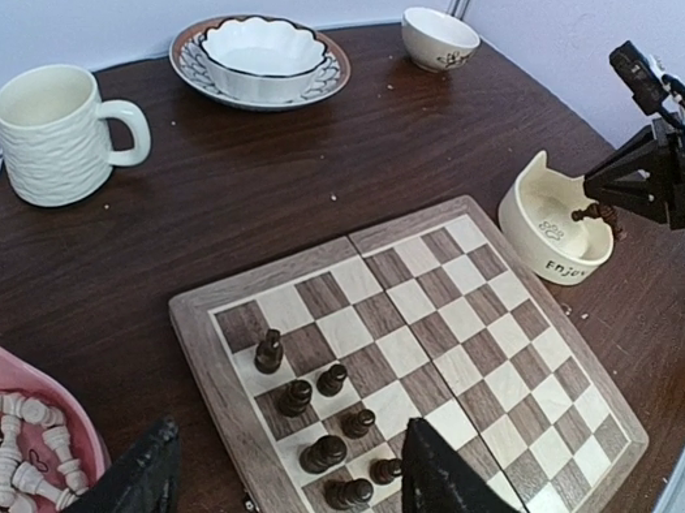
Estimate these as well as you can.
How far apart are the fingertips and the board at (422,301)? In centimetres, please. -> 23.5 cm
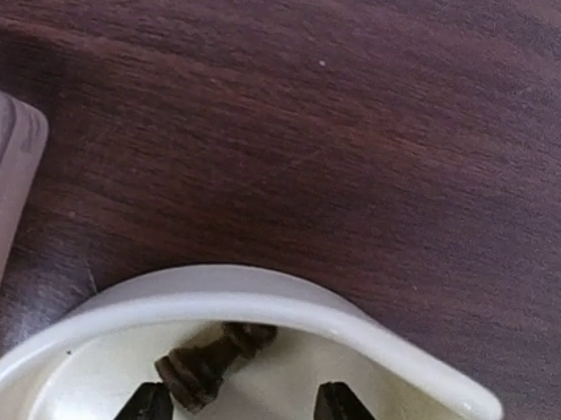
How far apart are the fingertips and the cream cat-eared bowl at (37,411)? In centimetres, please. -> 5.6 cm
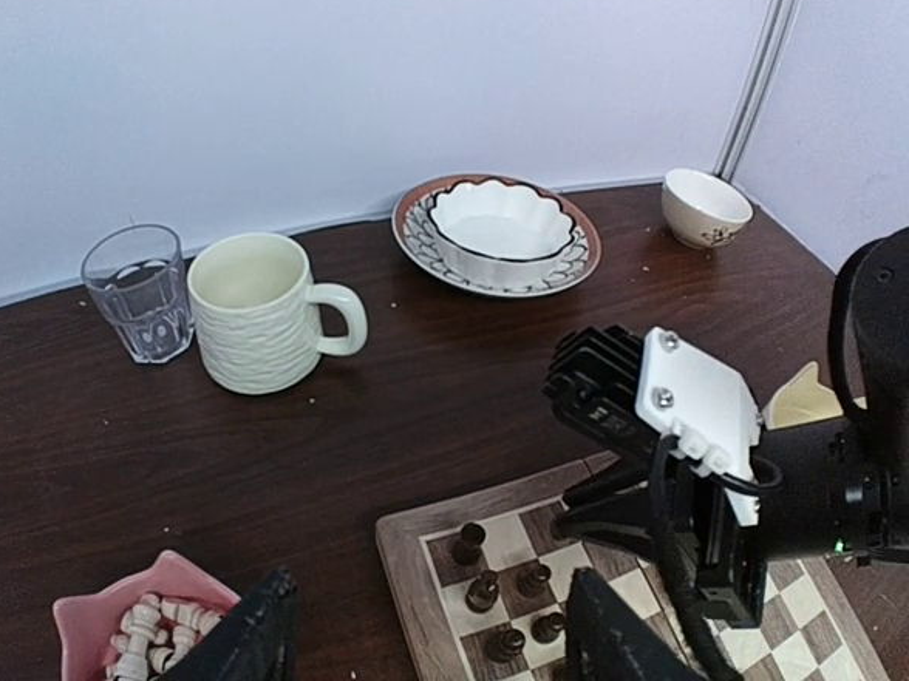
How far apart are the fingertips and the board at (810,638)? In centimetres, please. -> 32.2 cm
